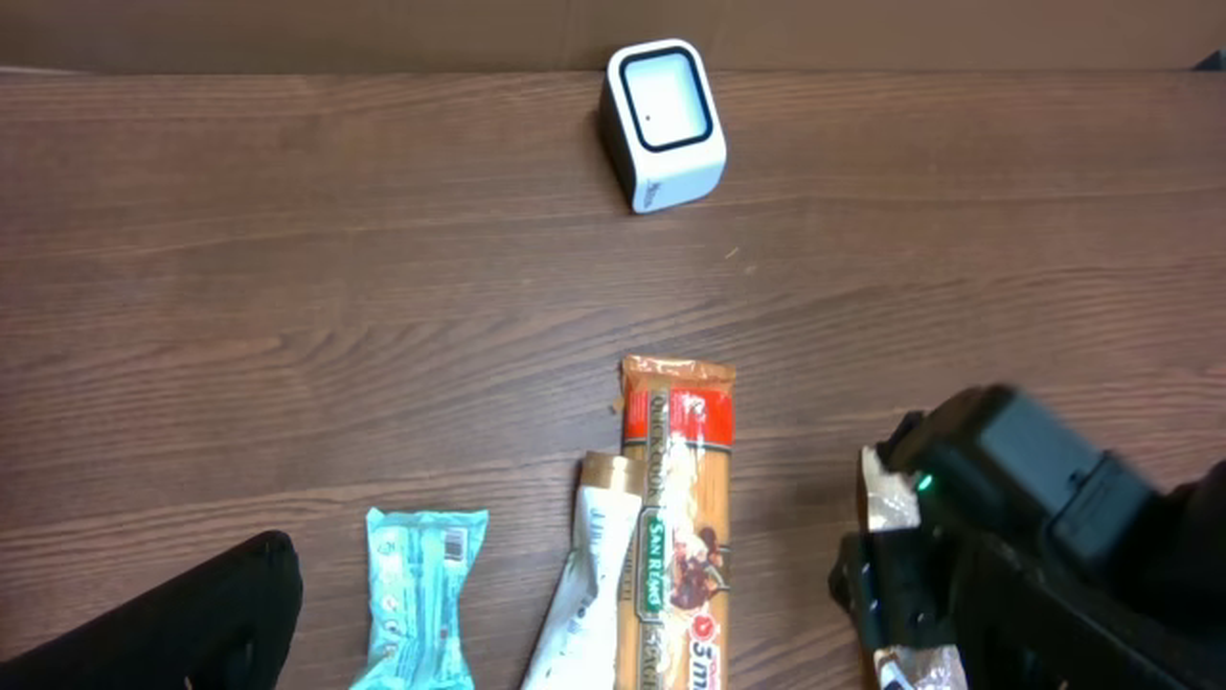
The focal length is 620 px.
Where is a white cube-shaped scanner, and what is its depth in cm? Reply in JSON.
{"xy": [661, 133], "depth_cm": 53.1}
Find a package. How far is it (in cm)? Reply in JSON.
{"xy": [679, 390], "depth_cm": 50.5}
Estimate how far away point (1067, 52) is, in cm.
71.4
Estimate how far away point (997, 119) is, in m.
0.704
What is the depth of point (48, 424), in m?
0.444
